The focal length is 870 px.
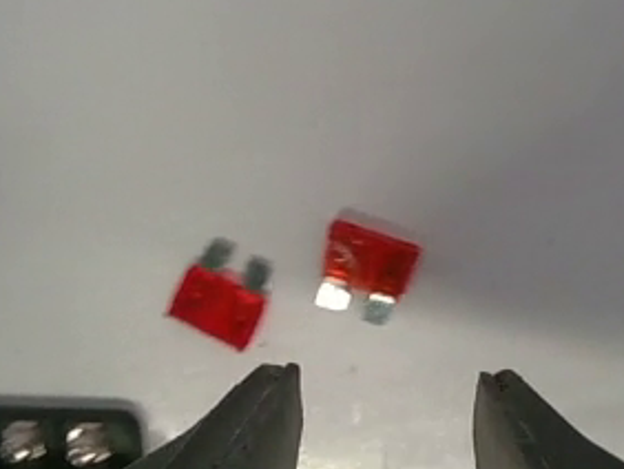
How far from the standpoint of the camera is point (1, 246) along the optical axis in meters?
0.197

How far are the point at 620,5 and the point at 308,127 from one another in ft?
0.212

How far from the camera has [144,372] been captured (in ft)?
0.639

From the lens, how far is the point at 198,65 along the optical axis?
180 mm

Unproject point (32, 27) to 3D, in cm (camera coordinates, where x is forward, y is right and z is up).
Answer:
(18.6, -5.7, 4.2)

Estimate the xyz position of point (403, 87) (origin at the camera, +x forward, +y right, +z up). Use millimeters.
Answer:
(172, 18, 29)

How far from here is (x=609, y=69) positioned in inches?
6.43

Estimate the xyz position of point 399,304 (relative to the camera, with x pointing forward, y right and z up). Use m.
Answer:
(0.180, 0.018, -0.015)

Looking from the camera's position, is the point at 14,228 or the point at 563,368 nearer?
the point at 563,368

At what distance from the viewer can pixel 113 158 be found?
0.615 feet

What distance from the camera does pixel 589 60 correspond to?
164mm

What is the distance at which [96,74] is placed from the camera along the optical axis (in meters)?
0.185

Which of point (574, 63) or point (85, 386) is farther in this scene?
point (85, 386)

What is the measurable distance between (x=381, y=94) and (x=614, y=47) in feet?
0.149

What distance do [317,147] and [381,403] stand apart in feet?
0.184

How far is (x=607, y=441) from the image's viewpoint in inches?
6.92

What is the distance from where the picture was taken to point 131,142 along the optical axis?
18.6 cm

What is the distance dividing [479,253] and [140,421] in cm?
8.4

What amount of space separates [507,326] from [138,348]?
0.080m

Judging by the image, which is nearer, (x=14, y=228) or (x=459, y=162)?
(x=459, y=162)

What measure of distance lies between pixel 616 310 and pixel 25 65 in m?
0.131
